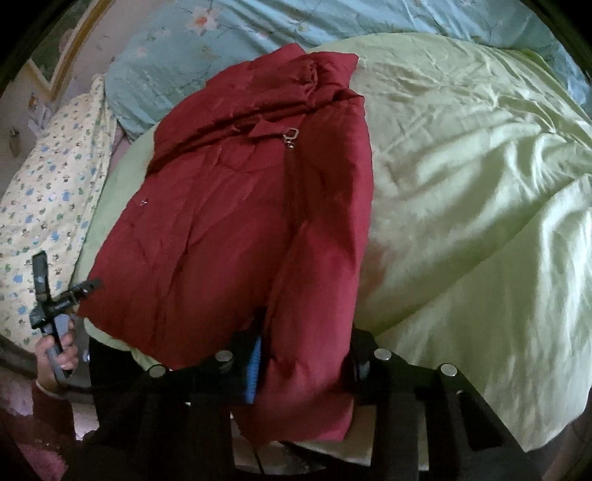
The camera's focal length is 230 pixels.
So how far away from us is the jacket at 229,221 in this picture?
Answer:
21.8 centimeters
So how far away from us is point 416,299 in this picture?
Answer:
11.9 centimeters
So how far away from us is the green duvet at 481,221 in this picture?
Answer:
11.8 centimeters
